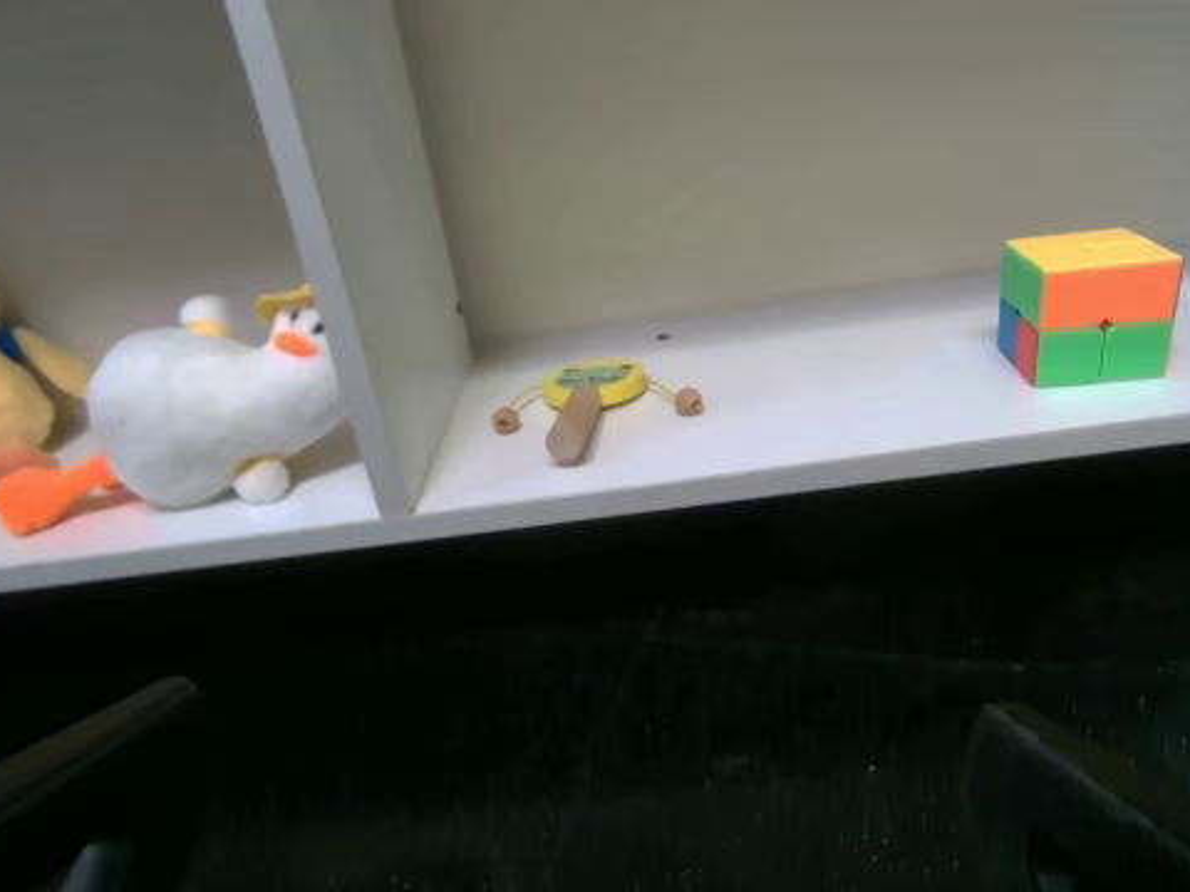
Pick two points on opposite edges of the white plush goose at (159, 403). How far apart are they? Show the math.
Actual size: about 7.6 cm
Endpoints: (149, 329), (173, 506)
Apparent size = sqrt((173 - 149)^2 + (506 - 329)^2) = 179 px
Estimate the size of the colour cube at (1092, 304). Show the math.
Actual size: about 6.6 cm
Endpoints: (1092, 231), (1092, 382)
Apparent size = 382 - 231 = 151 px
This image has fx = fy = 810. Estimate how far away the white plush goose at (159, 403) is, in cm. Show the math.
Distance from the camera = focal length * actual size / apparent size = 810 * 7.6 / 179 = 34.4 cm
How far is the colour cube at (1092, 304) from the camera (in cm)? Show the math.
Distance from the camera = focal length * actual size / apparent size = 810 * 6.6 / 151 = 35.4 cm
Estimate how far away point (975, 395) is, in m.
0.348
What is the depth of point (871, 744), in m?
0.303
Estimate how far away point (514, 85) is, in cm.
43.7
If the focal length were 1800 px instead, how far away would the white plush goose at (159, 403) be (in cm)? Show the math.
Distance from the camera = focal length * actual size / apparent size = 1800 * 7.6 / 179 = 76.4 cm
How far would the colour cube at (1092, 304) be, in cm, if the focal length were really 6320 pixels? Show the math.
Distance from the camera = focal length * actual size / apparent size = 6320 * 6.6 / 151 = 276.2 cm
